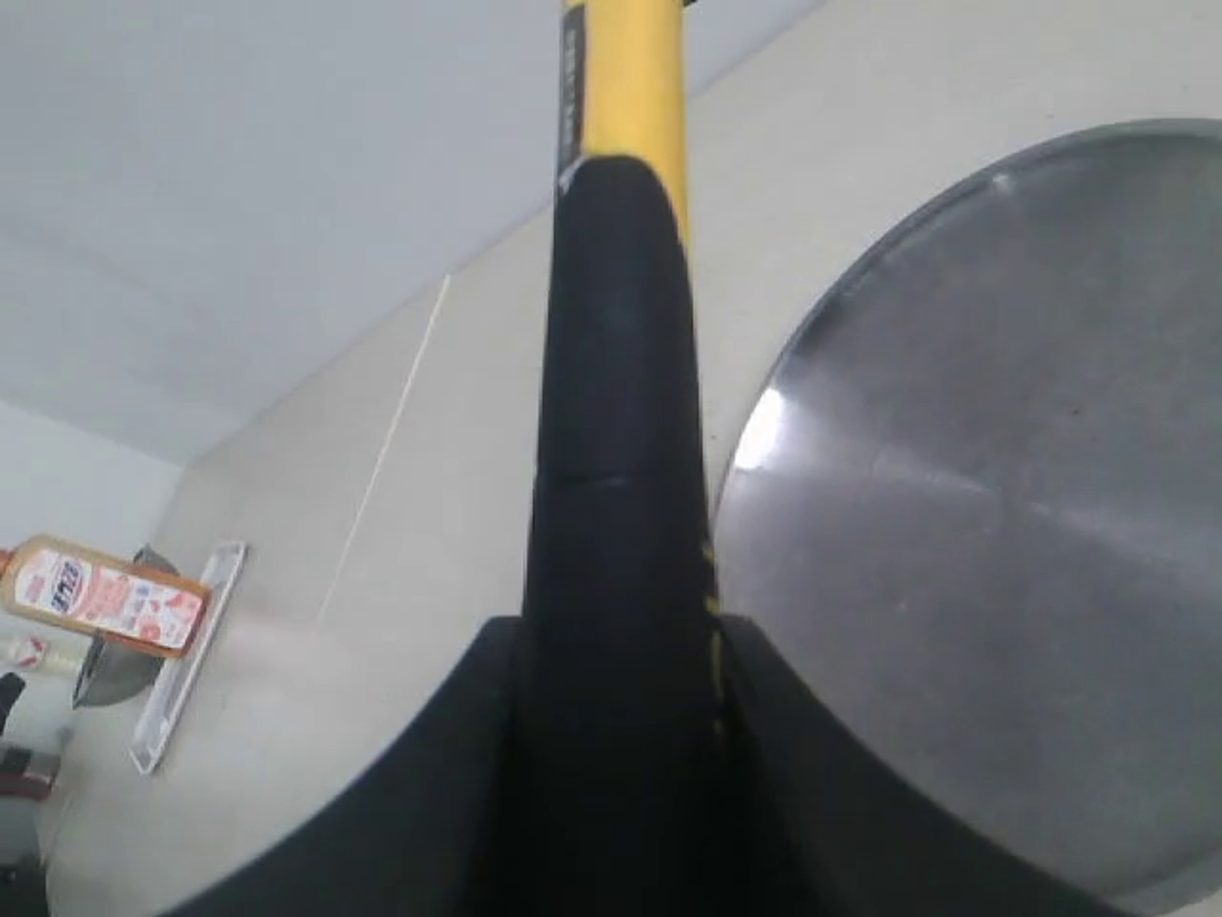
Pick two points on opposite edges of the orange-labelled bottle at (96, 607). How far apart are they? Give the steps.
Actual span ≈ 9.2 cm
Edges: (88, 635), (112, 556)
Span in pixels = √((112 - 88)² + (635 - 556)²) = 83 px
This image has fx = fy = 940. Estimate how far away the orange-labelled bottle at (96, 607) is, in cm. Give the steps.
Distance = focal length × actual span / span in pixels = 940 × 9.2 / 83 = 104.2 cm
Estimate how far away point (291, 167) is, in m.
0.793
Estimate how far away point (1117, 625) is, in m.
0.208
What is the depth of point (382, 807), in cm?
7.5
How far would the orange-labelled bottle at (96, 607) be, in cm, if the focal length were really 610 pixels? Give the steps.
Distance = focal length × actual span / span in pixels = 610 × 9.2 / 83 = 67.6 cm
